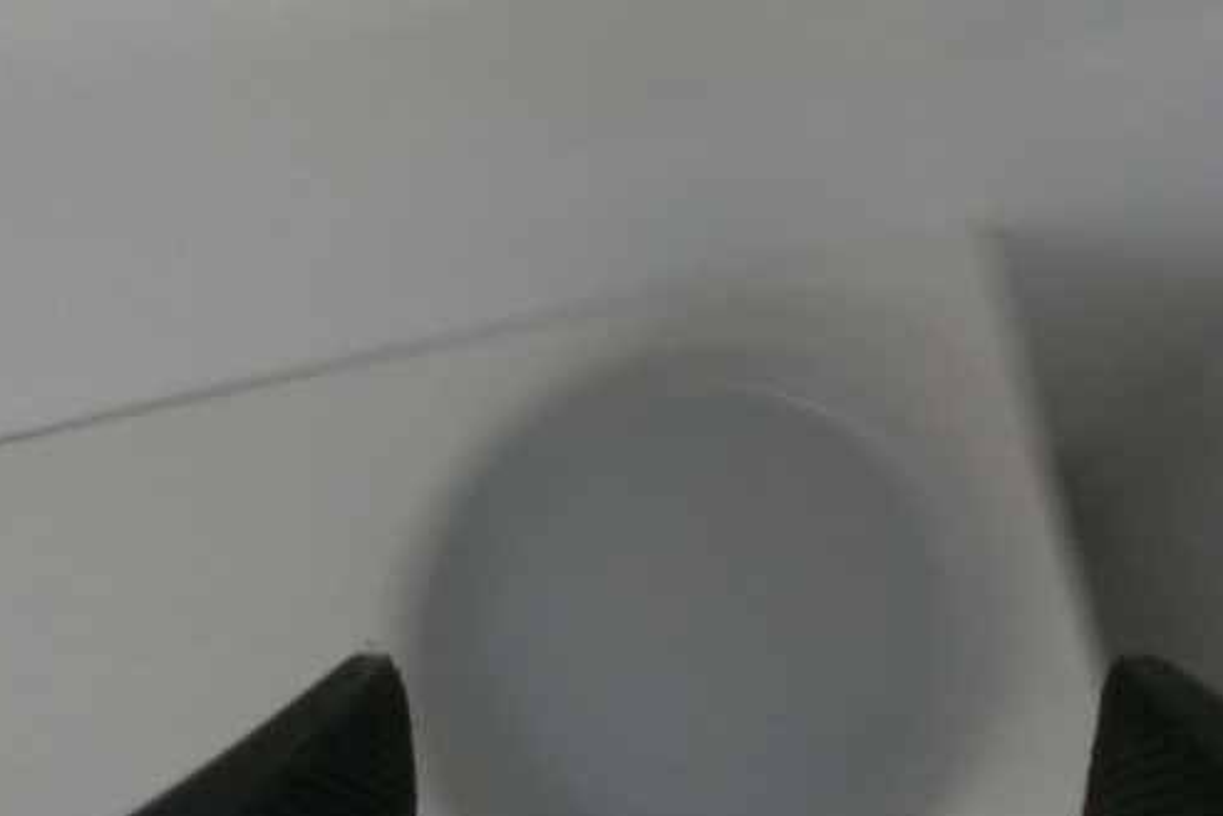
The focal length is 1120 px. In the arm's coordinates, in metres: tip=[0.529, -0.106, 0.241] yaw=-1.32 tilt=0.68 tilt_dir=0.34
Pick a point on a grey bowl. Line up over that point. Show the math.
Grey bowl: at (680, 623)
Where the gripper would land: (769, 804)
Gap right in the picture ≈ -0.028 m
Gap up in the picture ≈ 0.058 m
Picture right, in the arm's axes = (cos(yaw), sin(yaw)) = (cos(-1.32), sin(-1.32)) = (0.248, -0.969)
Picture up, in the arm's axes = (-sin(yaw), cos(yaw)) = (0.969, 0.248)
Move = gap right × picture right + gap up × picture up = -0.028 × (0.248, -0.969) + 0.058 × (0.969, 0.248) = (0.049, 0.042) m
New position = tip + move = (0.529, -0.106) + (0.049, 0.042) = (0.578, -0.064) m
Length of the move = √(0.049² + 0.042²) = 0.065 m
Lined up before moving (within 0.02 m)? 0.065 ≥ 0.02, so no
